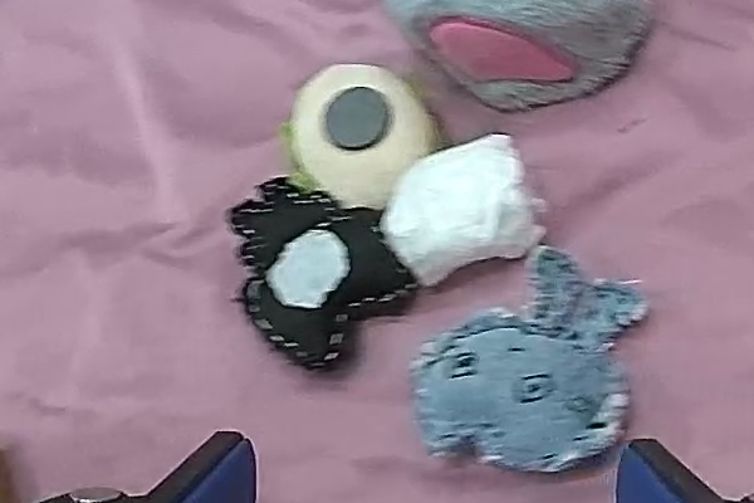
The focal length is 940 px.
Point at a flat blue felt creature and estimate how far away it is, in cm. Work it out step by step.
Location: (523, 375)
Endpoints: (434, 339), (627, 378)
Size in pixels = sqrt((627 - 434)^2 + (378 - 339)^2) = 197 px
Real size: about 5.8 cm
Depth = focal length * real size / size in pixels = 940 * 5.8 / 197 = 27.7 cm
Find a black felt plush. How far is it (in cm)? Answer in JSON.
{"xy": [312, 288], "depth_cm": 30.2}
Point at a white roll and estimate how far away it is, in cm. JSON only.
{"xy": [465, 213], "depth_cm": 28.6}
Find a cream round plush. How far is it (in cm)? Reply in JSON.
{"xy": [366, 130], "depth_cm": 32.5}
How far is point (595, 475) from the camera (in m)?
0.250
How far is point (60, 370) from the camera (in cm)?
34.5
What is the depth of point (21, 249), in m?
0.387
